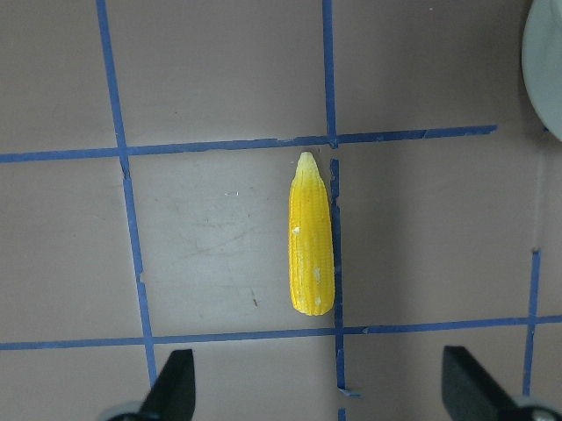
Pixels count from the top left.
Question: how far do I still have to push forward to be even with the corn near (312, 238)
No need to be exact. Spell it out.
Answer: Eleven inches.

